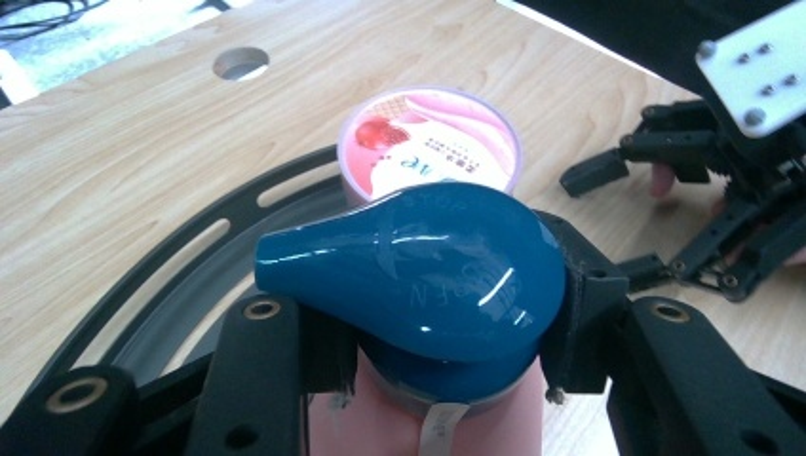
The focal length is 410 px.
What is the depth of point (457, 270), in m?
0.074
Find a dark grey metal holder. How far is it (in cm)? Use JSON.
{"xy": [191, 257], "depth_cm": 24.6}
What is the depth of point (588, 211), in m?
0.285
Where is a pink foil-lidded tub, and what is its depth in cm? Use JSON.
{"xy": [428, 143], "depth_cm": 21.7}
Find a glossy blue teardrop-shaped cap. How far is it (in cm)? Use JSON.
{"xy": [419, 276], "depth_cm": 7.4}
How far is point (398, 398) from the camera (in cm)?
8.7
